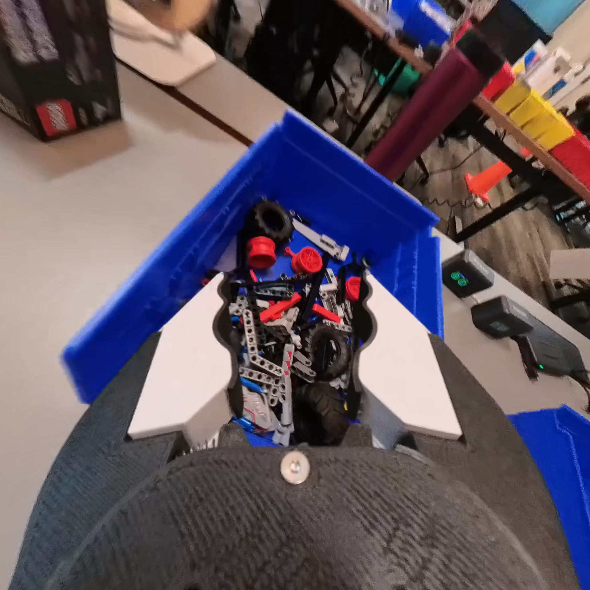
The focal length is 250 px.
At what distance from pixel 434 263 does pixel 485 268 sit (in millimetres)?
283

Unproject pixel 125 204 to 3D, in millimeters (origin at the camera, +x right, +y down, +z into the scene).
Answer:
(-168, -89, 245)

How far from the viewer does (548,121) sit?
3.863 ft

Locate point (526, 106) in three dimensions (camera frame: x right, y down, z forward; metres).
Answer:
(1.085, -0.882, 1.160)

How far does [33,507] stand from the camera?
144 mm

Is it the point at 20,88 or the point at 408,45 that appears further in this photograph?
the point at 408,45

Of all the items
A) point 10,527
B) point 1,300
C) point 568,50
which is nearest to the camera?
point 10,527

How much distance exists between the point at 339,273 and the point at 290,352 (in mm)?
137

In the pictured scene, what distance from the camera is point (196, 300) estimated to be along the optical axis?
105 millimetres

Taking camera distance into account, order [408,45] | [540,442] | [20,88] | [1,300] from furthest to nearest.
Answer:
1. [408,45]
2. [540,442]
3. [20,88]
4. [1,300]

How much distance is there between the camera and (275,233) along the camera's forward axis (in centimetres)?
27.3

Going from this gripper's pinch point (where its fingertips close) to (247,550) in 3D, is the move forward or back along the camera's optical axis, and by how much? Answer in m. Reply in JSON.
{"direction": "back", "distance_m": 0.113}

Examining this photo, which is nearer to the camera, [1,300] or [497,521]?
[497,521]

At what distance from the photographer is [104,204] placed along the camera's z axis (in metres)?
0.236

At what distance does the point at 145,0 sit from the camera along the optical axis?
24.1cm

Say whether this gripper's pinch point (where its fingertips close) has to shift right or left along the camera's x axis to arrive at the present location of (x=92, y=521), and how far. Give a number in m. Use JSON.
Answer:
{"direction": "left", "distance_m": 0.037}

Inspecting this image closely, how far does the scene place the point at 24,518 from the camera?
0.141 m

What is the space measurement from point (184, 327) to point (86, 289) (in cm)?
17.0

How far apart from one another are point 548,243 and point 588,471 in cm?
398.4

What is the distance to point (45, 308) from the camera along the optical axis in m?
0.185

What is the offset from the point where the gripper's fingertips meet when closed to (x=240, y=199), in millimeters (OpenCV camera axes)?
(-50, -74, 77)

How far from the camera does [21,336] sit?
0.172 meters

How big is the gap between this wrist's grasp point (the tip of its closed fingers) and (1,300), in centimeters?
21.0

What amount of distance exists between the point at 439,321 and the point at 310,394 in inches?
5.02

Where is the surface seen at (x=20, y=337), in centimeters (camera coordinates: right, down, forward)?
(-19.1, 3.0, 17.2)

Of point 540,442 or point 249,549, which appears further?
point 540,442

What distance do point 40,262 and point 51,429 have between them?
12.6cm
